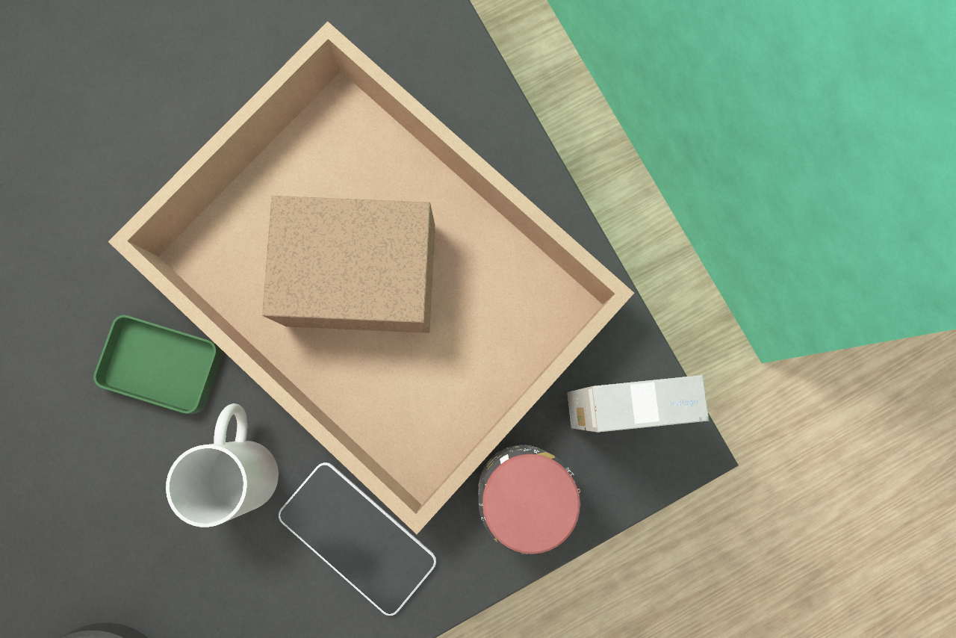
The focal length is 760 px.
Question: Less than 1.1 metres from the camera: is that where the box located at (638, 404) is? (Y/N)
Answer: Y

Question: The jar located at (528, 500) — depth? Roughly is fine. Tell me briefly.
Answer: 0.65 metres from the camera.

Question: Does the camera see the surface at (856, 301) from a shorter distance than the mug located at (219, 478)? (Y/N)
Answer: N

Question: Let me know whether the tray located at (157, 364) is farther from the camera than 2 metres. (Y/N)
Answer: N

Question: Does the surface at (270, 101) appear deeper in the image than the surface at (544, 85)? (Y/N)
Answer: N

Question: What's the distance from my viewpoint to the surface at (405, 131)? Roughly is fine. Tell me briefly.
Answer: 0.81 metres.

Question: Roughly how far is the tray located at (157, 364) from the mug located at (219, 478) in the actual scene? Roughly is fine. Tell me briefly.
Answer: About 0.13 metres.

